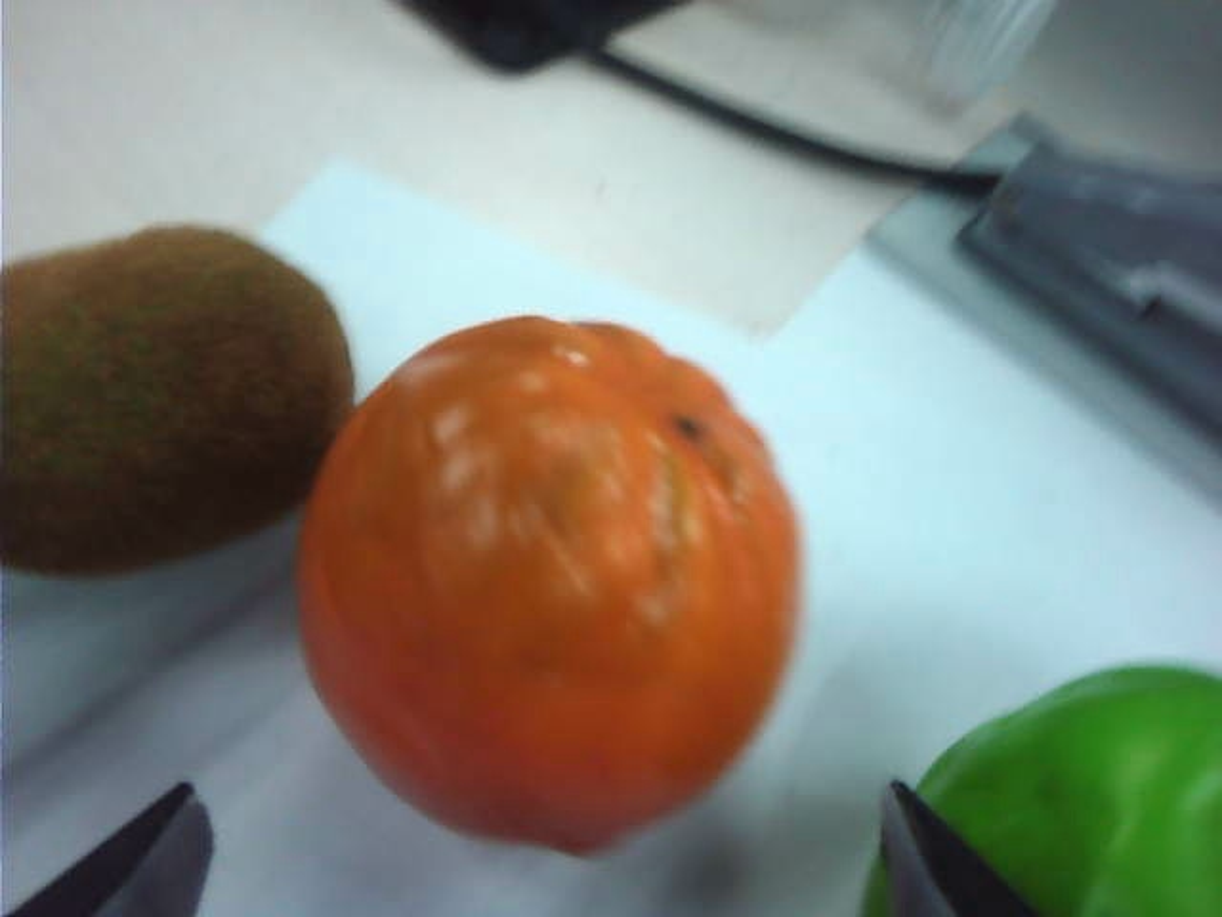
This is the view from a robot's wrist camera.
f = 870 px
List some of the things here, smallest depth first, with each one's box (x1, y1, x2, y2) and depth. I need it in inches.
orange tomato: [300, 317, 798, 852]; 3.9 in
green bell pepper: [918, 667, 1222, 917]; 4.3 in
brown kiwi: [0, 227, 353, 575]; 5.2 in

